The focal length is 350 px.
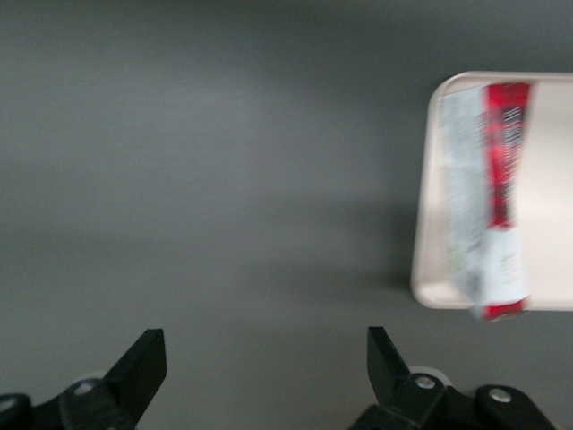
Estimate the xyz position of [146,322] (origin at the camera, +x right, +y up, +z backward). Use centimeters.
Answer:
(-17.9, -12.8, -43.3)

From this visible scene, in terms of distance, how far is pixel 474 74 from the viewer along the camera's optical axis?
0.365 m

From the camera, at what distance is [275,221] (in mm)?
405

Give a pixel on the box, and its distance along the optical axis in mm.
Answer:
(487, 198), 303 mm

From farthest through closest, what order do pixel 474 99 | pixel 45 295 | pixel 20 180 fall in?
pixel 45 295 > pixel 20 180 > pixel 474 99

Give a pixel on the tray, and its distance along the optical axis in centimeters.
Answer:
(551,225), 40.4 centimeters

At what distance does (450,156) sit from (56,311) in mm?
498

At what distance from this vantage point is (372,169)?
392 millimetres

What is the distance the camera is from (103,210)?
0.401 meters

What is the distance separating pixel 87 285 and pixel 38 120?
0.643 feet

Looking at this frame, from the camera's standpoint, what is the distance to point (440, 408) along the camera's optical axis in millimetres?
94

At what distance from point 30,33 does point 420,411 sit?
1.556 ft

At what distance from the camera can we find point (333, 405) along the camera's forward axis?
460mm

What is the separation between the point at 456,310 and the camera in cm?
43.0

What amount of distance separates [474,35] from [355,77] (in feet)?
0.424

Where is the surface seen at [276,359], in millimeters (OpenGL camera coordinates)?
(-16, -179, -444)

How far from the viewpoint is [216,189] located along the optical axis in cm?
39.6

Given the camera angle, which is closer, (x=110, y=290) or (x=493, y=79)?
(x=493, y=79)

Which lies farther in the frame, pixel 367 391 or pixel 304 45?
pixel 367 391
